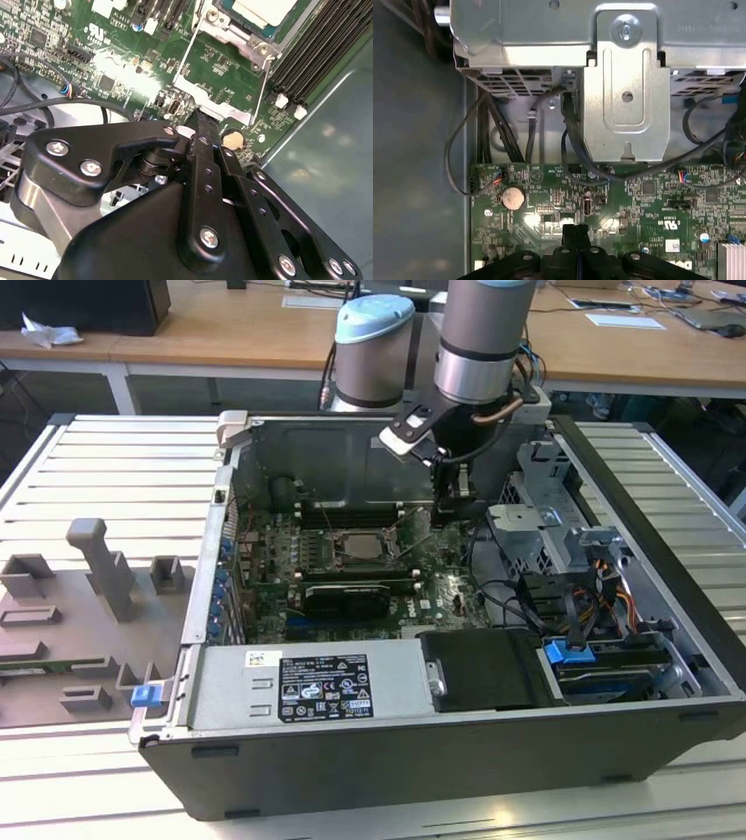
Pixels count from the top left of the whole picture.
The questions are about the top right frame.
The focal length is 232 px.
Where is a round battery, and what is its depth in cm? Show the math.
Position in the image: (513, 199)
Opposite edges: (505, 206), (521, 190)
Size in the image = √((521 - 505)² + (206 - 190)²) = 23 px
Actual size ≈ 2.0 cm
Distance from the camera = focal length × actual size / size in the image = 232 × 2.0 / 23 = 20.2 cm
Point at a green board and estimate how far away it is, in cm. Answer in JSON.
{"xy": [647, 199], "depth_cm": 21.0}
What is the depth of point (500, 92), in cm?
20.1
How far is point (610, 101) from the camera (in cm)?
12.8
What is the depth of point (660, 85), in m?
0.128
